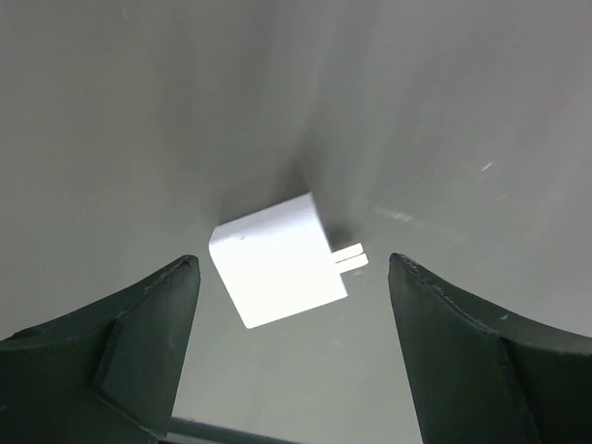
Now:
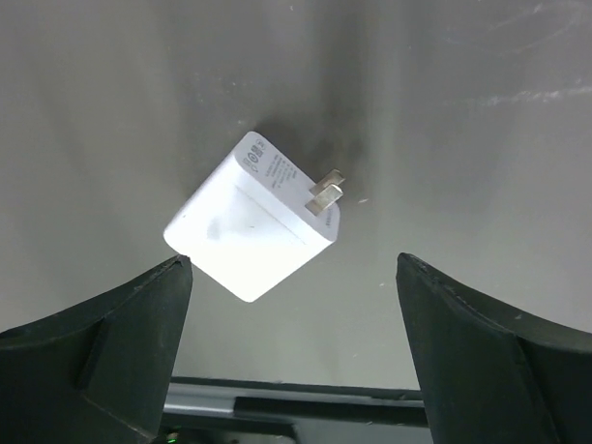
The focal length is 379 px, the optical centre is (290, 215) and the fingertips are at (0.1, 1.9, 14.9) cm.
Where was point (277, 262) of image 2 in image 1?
[296, 300]
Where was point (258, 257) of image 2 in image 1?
[283, 291]
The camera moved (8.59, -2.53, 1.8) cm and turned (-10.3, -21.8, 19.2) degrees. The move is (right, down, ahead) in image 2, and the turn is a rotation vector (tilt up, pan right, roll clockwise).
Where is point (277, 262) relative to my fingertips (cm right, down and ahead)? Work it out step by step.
Same point in image 1: (296, 300)
Lens distortion: small
Corrected for the turn = (296, 300) rotated by (10.3, 21.8, -19.2) degrees = (463, 203)
Disparity in x = 463 - 277 = 186 px
Pixels from centre = 463 - 290 = 173 px
Depth = (focal length * move right - pixels from centre * move ahead) / disparity = (379 * 8.59 - 173 * 1.8) / 186 = (3255.61 - 311.4) / 186 = 2944.21 / 186 = 15.8 cm
Right of the camera = (x - centre x) * depth / focal length = (277 - 290) * 15.8 / 379 = -0.5 cm
Down from the camera = (y - centre y) * depth / focal length = (262 - 215) * 15.8 / 379 = 2.0 cm
Offset = (right, down, depth) - fingertips = (-0.5, 2.0, 15.8) - (0.1, 1.9, 14.9) = (-0.6, 0.1, 0.9) cm
Between the fingers? maybe
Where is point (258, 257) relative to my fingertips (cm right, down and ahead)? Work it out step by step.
Same point in image 1: (283, 291)
Lens distortion: small
Corrected for the turn = (283, 291) rotated by (10.3, 21.8, -19.2) degrees = (446, 198)
Disparity in x = 446 - 258 = 188 px
Pixels from centre = 446 - 290 = 156 px
Depth = (focal length * move right - pixels from centre * move ahead) / disparity = (379 * 8.59 - 156 * 1.8) / 188 = (3255.61 - 280.8) / 188 = 2974.81 / 188 = 15.8 cm
Right of the camera = (x - centre x) * depth / focal length = (258 - 290) * 15.8 / 379 = -1.3 cm
Down from the camera = (y - centre y) * depth / focal length = (257 - 215) * 15.8 / 379 = 1.8 cm
Offset = (right, down, depth) - fingertips = (-1.3, 1.8, 15.8) - (0.1, 1.9, 14.9) = (-1.4, -0.1, 0.9) cm
Between the fingers? maybe
